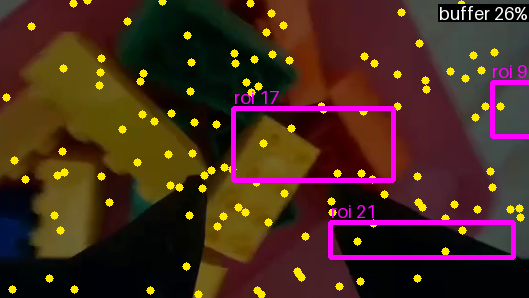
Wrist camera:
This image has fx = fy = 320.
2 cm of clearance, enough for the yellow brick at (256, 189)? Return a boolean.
false
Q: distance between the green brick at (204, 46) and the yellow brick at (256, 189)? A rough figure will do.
7 cm
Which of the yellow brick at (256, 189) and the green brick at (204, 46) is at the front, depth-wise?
the green brick
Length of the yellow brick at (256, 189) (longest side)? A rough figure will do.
6 cm
